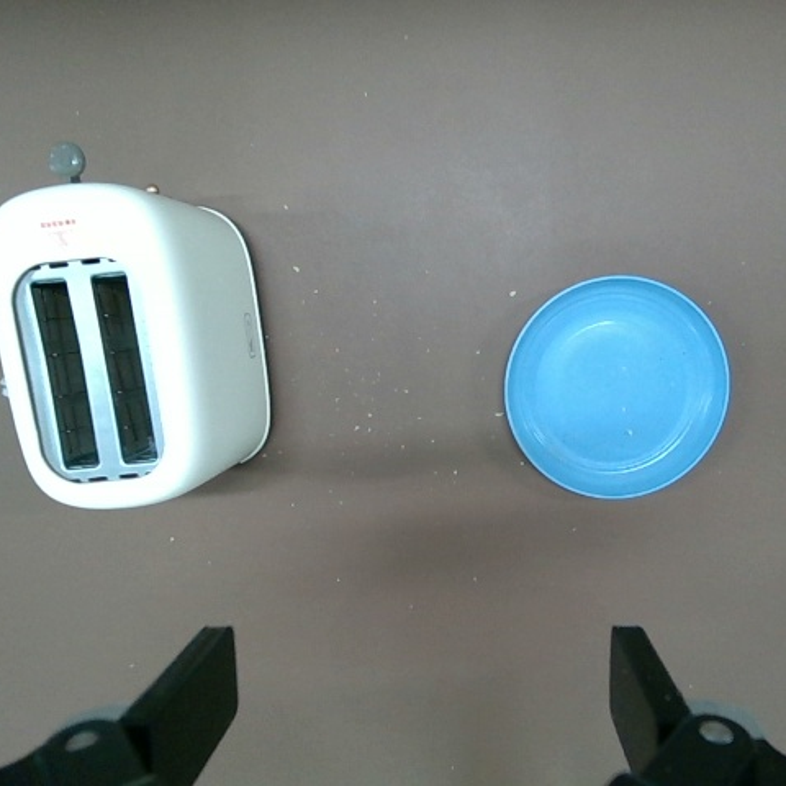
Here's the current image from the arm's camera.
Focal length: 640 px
1. If you stood in front of the camera looking at it, would the white toaster be on your left?
(A) yes (B) no
(B)
2. For the slowest grab of the white toaster, should the gripper parked at the right or left edge of the picture be used?
(A) right (B) left
(A)
